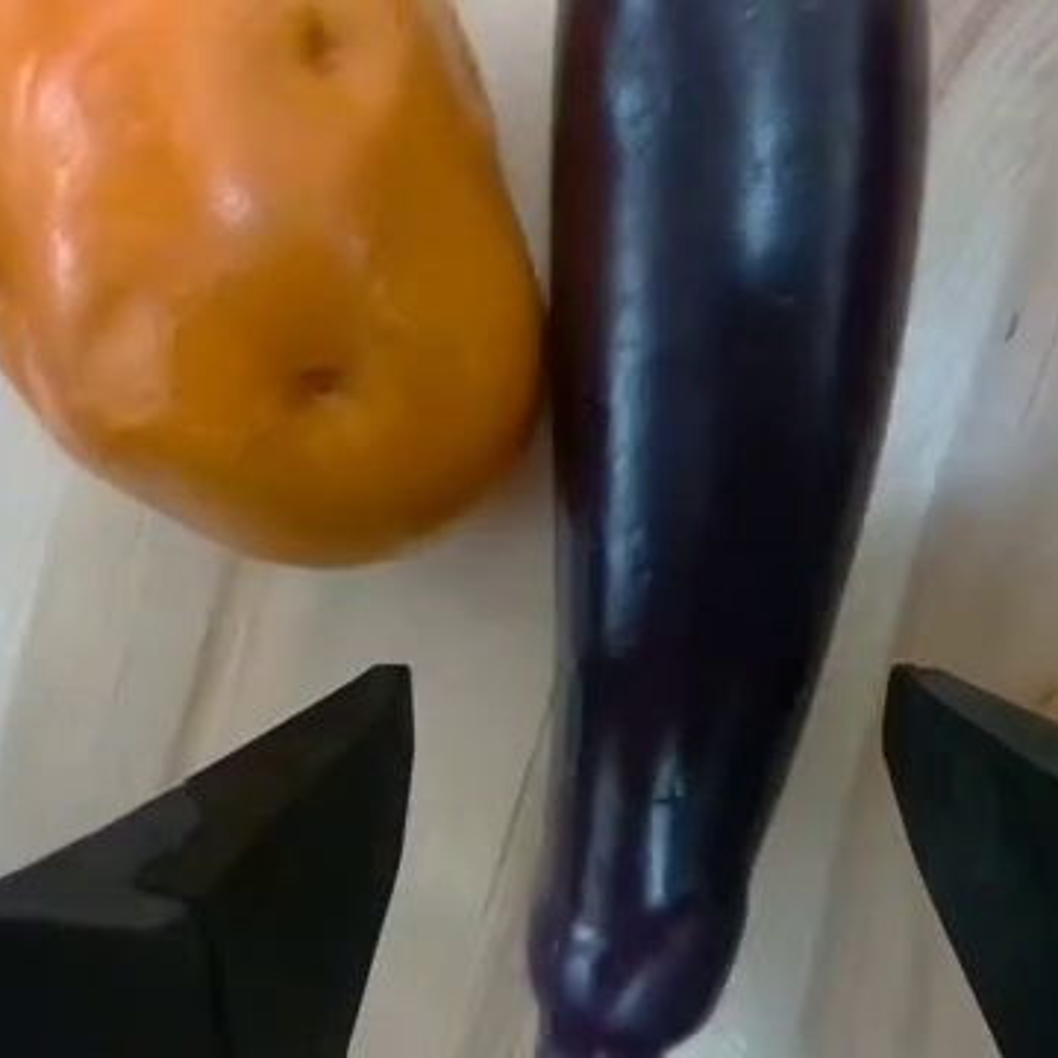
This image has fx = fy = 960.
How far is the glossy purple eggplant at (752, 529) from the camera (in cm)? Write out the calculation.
Real span: about 3.4 cm
Edges: (566, 524), (860, 532)
Apparent span = sqrt((860 - 566)^2 + (532 - 524)^2) = 294 px
Distance from the camera = focal length * real span / apparent span = 960 * 3.4 / 294 = 11.1 cm
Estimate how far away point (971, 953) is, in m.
0.088
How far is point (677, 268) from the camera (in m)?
0.100
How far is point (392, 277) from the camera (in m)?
0.099
